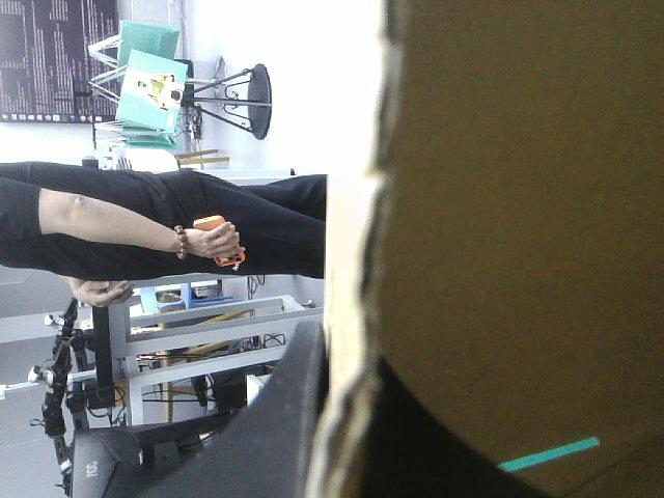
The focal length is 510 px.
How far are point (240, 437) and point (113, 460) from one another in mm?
1722

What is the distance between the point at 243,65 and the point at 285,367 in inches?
171.64

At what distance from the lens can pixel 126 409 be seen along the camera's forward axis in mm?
1955

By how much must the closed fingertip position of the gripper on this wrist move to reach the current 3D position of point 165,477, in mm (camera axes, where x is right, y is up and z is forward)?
(-473, -708, 1384)

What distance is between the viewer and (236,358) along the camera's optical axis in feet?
6.701

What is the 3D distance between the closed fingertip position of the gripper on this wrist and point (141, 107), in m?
3.637

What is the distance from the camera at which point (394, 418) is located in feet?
0.252

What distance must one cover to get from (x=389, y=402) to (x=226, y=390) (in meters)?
2.394

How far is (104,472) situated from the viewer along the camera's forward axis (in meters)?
1.491

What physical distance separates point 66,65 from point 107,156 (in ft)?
4.881

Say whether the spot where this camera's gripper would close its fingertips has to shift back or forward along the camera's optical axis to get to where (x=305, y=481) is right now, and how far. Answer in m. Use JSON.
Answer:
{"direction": "back", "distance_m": 0.058}

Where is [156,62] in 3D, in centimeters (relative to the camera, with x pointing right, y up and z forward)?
(-114.6, 107.4, 344.7)

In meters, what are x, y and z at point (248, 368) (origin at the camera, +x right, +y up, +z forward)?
(-0.336, -0.615, 2.172)

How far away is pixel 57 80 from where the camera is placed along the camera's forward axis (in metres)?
4.461

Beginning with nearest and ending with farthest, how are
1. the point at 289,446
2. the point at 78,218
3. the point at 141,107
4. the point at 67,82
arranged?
the point at 289,446 < the point at 78,218 < the point at 141,107 < the point at 67,82

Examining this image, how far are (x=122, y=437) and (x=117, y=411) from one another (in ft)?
1.333

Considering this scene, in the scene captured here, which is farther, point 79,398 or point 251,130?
point 251,130

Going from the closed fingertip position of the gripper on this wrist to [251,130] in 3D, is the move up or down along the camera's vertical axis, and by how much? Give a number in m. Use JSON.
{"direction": "up", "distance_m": 0.776}

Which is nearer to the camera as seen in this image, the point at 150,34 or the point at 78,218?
the point at 78,218

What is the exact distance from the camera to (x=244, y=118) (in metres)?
4.247

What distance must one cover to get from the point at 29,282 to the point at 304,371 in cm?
558.3

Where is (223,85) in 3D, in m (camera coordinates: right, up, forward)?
(-0.928, 1.227, 4.573)

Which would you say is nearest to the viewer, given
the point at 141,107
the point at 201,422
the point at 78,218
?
the point at 78,218

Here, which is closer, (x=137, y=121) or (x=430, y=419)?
(x=430, y=419)

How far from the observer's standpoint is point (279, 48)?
3.517 meters

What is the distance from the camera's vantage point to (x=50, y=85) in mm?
4451

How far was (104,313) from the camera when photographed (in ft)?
6.066
